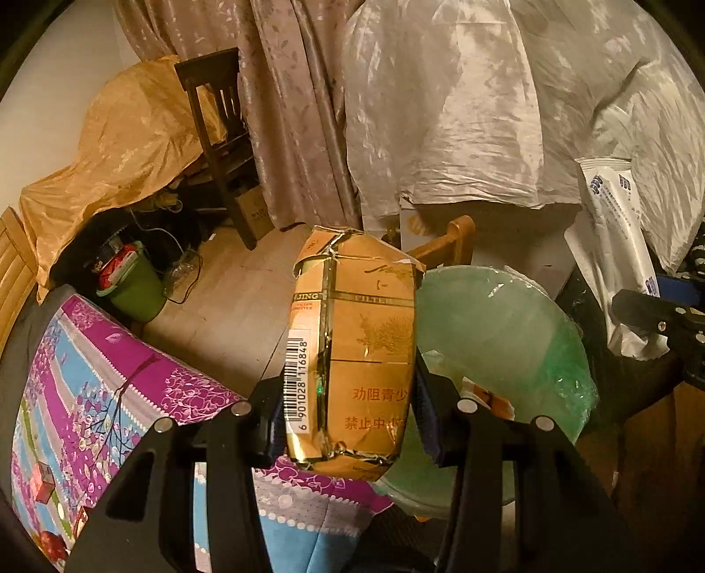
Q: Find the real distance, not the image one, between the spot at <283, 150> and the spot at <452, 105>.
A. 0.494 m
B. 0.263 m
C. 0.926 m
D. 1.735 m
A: C. 0.926 m
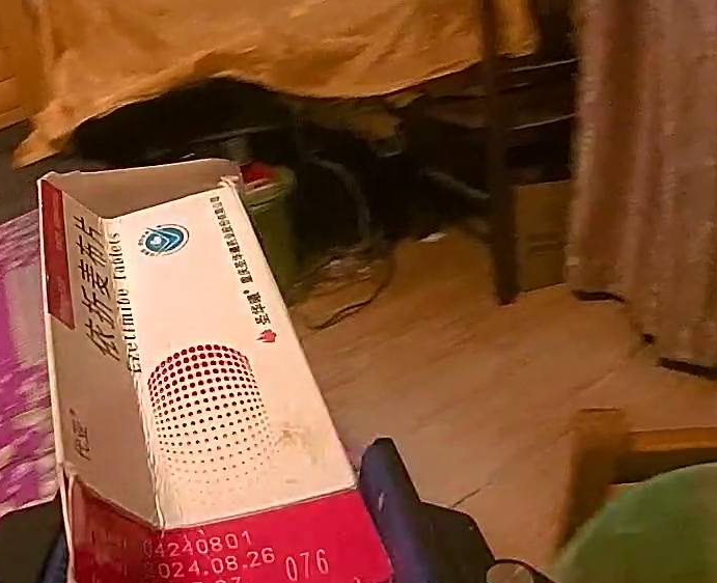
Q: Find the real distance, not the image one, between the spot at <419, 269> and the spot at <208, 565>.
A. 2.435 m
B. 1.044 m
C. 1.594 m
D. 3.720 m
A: C. 1.594 m
